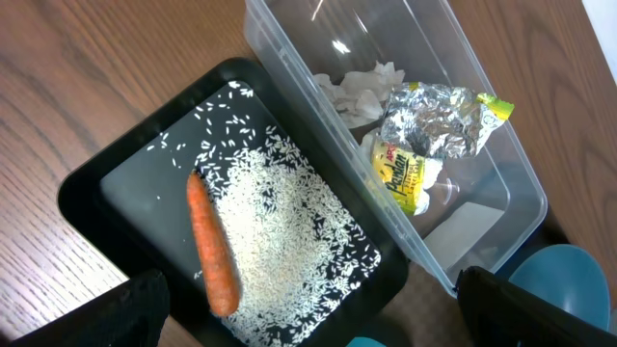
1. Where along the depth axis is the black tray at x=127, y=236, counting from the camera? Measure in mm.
271
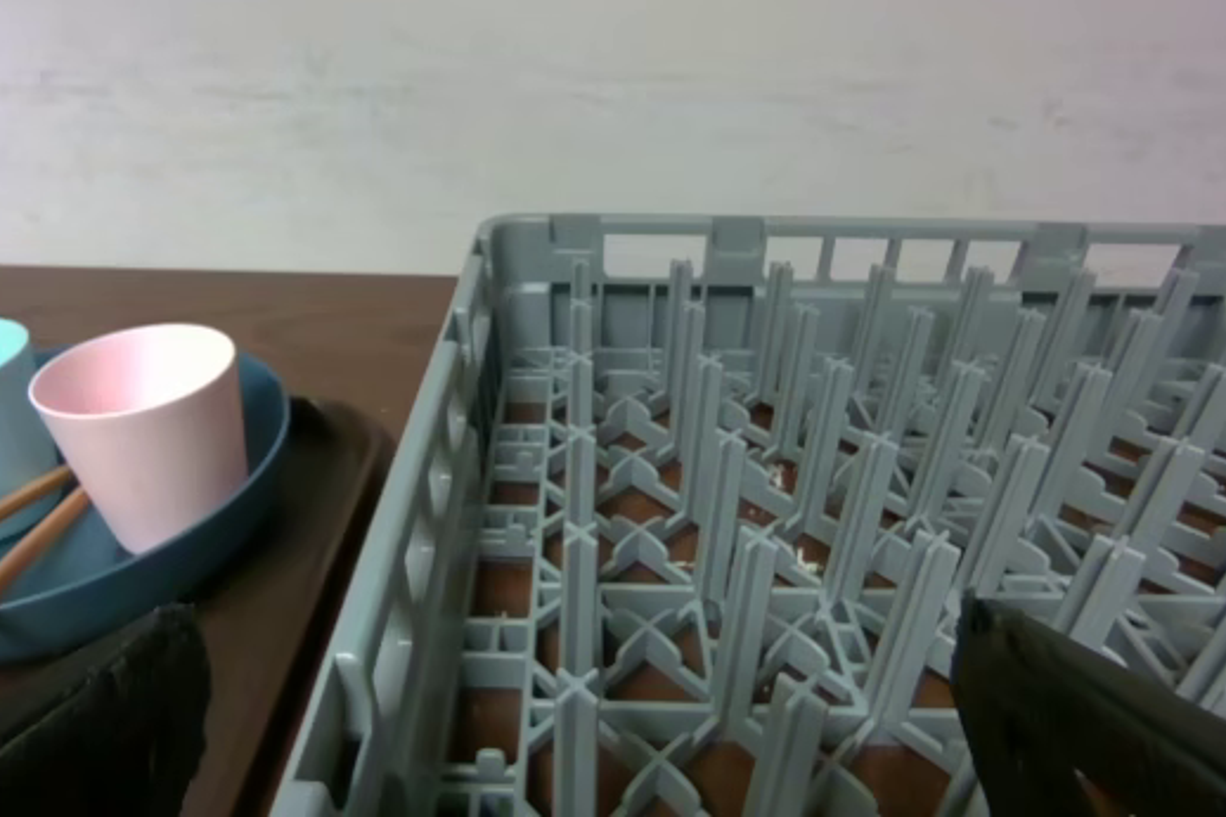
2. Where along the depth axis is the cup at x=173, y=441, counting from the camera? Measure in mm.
294
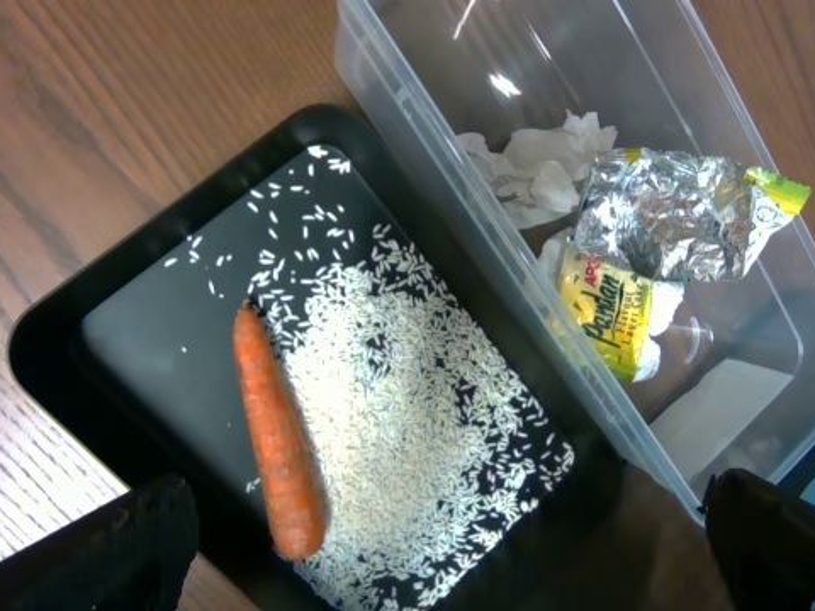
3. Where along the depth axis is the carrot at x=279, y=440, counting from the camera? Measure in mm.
272
